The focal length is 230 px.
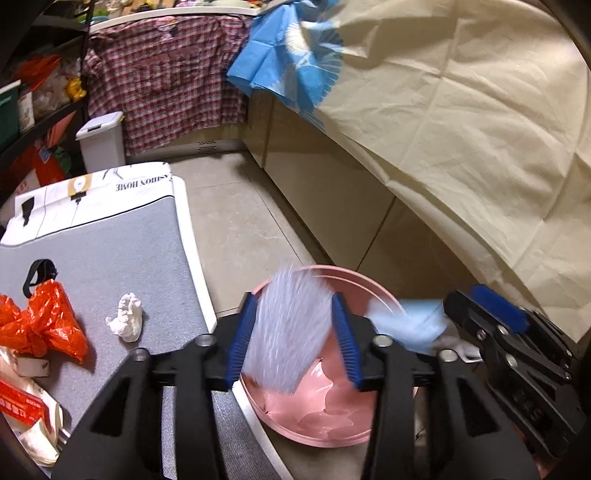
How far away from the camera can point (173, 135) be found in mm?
901

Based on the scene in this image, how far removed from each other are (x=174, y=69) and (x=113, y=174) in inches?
29.68

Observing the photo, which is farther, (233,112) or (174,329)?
(233,112)

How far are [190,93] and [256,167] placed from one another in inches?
20.17

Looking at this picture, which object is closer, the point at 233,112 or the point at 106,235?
the point at 106,235

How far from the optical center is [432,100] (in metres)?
0.216

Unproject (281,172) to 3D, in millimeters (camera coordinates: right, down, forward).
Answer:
(-49, -235, 766)

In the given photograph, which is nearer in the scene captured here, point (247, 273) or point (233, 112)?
point (247, 273)

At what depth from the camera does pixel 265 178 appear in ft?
3.375

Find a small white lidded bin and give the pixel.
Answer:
(102,140)

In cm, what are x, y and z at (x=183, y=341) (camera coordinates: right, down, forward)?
(-10.2, 9.2, 17.4)

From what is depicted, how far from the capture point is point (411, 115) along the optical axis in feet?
0.812

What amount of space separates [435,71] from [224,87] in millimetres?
967

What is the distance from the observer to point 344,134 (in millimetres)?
355

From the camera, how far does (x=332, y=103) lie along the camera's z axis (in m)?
0.356

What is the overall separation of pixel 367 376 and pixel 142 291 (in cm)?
23.5

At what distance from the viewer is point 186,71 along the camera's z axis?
0.719 m

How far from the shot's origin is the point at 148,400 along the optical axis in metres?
0.049
